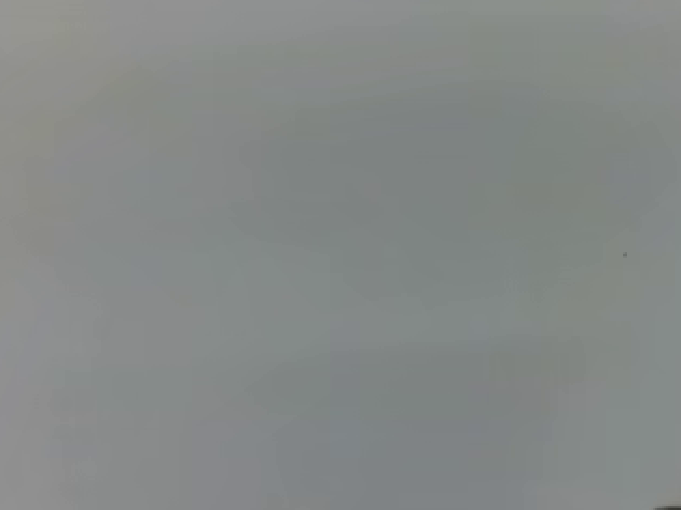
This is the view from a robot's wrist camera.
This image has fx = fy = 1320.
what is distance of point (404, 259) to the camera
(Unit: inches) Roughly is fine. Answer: 18
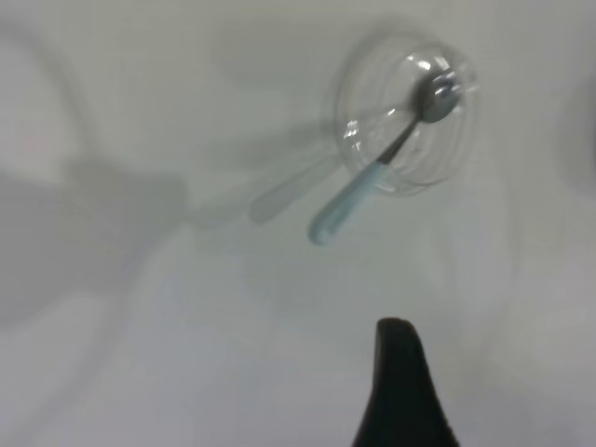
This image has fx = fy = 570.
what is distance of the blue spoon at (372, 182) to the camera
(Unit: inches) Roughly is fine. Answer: 13
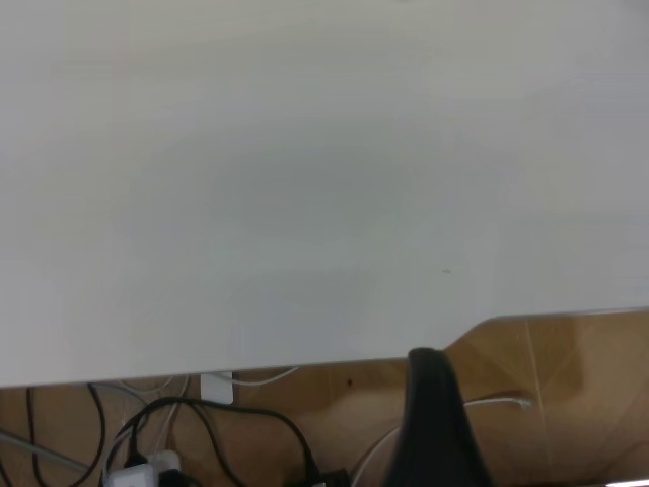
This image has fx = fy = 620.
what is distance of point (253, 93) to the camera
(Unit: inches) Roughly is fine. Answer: 19
